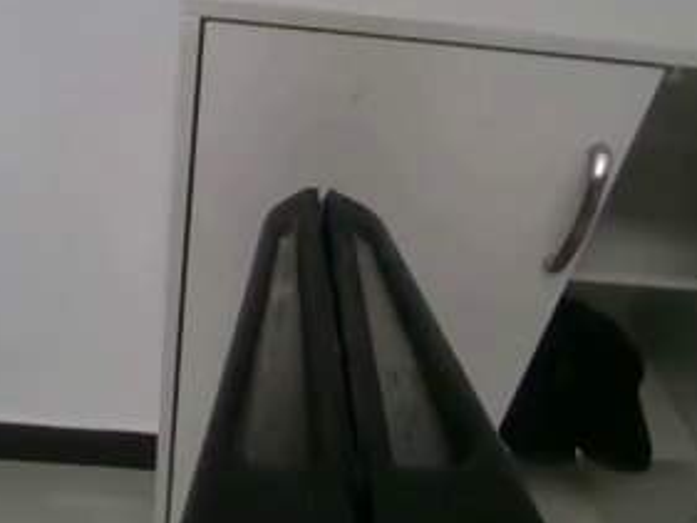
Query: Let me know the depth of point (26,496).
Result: ~90.2 centimetres
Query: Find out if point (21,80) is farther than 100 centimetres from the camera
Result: No
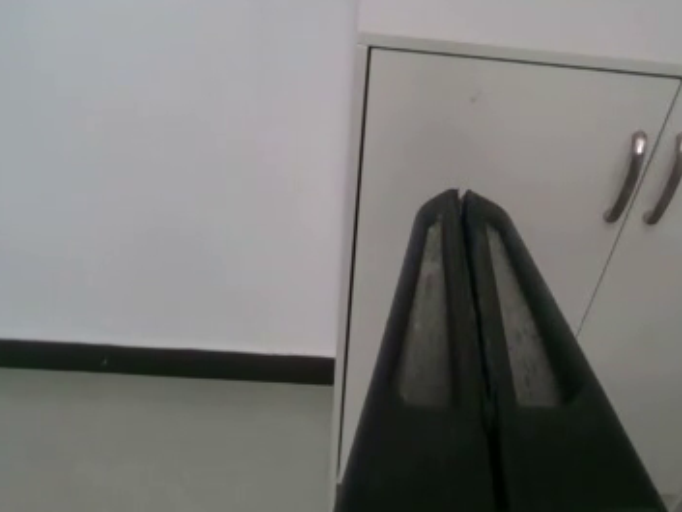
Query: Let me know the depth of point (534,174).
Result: ~48.1 centimetres
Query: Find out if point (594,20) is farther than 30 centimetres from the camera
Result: Yes
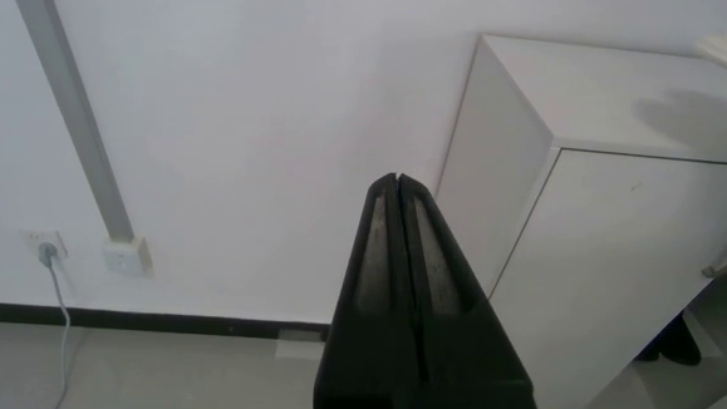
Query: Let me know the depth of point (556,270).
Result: ~39.4 centimetres
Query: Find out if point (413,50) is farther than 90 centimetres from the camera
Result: No
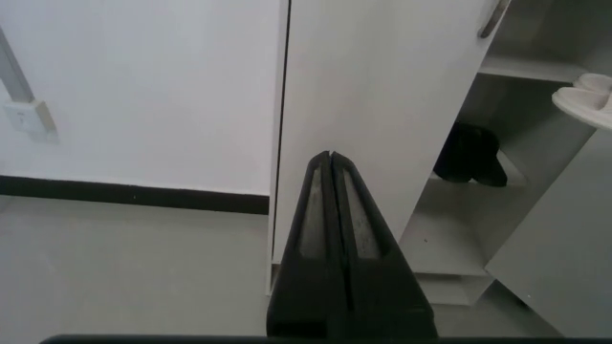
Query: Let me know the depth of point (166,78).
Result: ~62.7 centimetres
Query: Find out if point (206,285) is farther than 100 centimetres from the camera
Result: No
